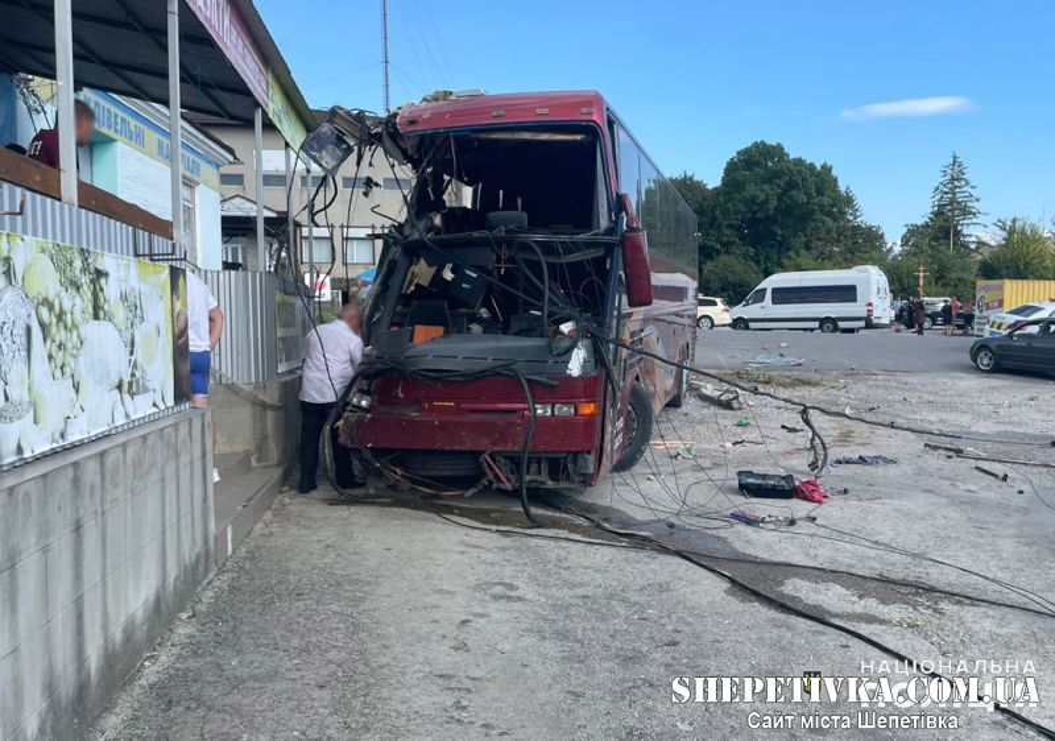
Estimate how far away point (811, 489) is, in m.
7.863
